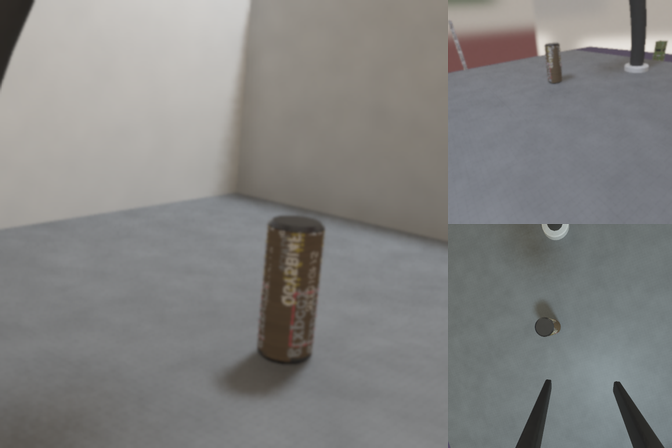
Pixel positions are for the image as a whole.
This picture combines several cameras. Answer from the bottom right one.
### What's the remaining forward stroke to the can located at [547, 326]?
29.0 centimetres

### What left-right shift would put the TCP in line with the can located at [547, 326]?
left by 7.4 centimetres

